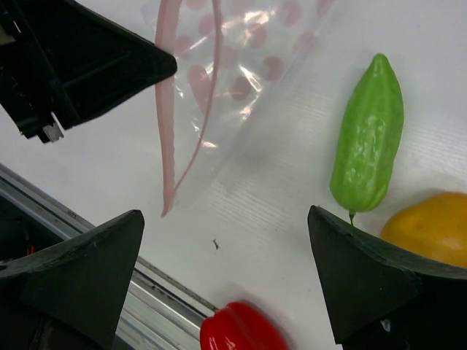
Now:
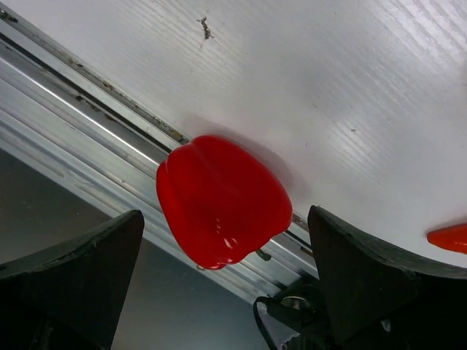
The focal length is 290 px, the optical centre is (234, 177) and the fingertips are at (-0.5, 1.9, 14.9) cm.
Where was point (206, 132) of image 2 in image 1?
[233, 300]
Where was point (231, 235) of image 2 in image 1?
out of view
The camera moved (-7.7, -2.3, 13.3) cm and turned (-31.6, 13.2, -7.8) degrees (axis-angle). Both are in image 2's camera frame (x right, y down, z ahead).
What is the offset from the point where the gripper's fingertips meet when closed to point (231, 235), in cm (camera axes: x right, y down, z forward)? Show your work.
Match in image 1: out of view, so can't triangulate
Depth: about 17.7 cm
Right of the camera = (x - centre x) * depth / focal length = (231 - 234) * 17.7 / 290 = -0.2 cm
Down from the camera = (y - centre y) * depth / focal length = (235 - 177) * 17.7 / 290 = 3.5 cm
From the fingertips = (right, down, depth) - fingertips = (-0.2, 3.5, 17.7) - (-0.5, 1.9, 14.9) = (0.3, 1.6, 2.8) cm
Is that point where the fingertips would close? no
